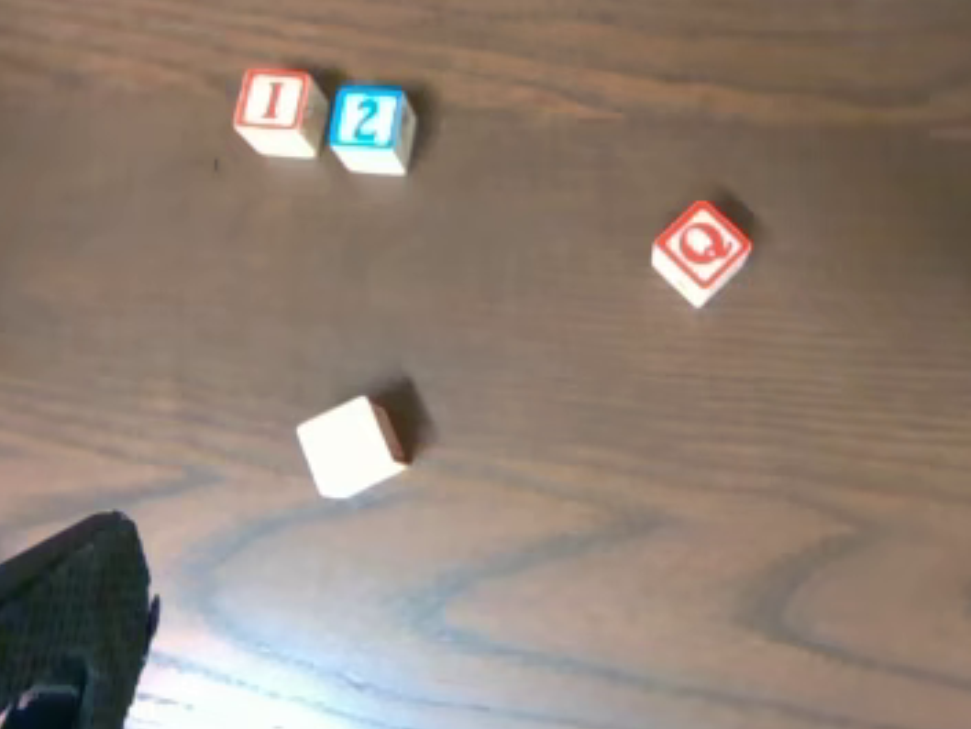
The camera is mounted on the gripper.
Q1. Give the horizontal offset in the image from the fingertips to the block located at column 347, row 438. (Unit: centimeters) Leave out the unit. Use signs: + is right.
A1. -9.0

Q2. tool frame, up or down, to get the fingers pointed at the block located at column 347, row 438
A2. down

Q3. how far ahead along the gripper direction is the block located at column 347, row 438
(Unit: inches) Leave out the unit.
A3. 8.8

